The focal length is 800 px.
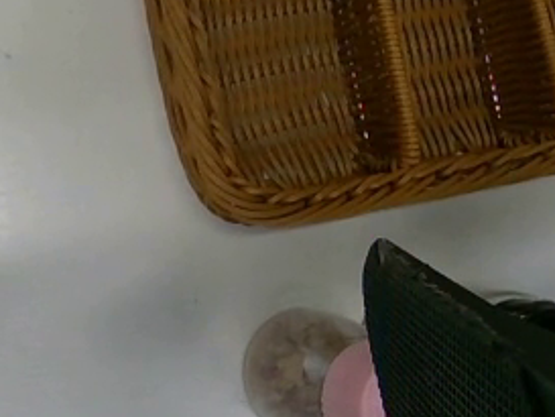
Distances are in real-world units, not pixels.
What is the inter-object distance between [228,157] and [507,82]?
0.587ft

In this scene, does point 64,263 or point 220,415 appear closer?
point 64,263

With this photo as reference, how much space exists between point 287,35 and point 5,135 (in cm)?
15.4

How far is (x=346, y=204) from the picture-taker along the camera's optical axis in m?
0.362

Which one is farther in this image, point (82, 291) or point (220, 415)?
point (220, 415)

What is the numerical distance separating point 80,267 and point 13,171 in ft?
0.182

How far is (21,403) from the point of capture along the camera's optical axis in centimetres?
36.1

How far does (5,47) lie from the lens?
14.36 inches

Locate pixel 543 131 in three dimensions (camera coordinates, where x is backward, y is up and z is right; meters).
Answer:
(-0.422, 0.040, 0.132)

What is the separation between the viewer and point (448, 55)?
1.490 feet

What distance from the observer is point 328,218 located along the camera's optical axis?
36.0 cm

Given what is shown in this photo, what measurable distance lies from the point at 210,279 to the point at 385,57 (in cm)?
13.6

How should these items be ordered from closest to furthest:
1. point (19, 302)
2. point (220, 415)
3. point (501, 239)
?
point (19, 302) < point (220, 415) < point (501, 239)

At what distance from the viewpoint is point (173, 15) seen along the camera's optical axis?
33.4 cm

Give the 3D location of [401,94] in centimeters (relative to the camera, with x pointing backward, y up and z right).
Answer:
(-37.5, 5.3, 5.6)

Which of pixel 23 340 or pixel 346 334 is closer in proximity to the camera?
pixel 23 340

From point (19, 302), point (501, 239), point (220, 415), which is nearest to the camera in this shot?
point (19, 302)

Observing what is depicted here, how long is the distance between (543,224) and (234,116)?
19.5cm

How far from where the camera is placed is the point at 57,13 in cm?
37.6

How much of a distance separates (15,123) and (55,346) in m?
0.107

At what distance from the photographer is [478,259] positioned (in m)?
0.461

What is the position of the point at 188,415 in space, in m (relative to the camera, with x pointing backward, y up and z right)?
(-0.392, -0.100, -0.044)

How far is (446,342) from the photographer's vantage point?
10.8cm
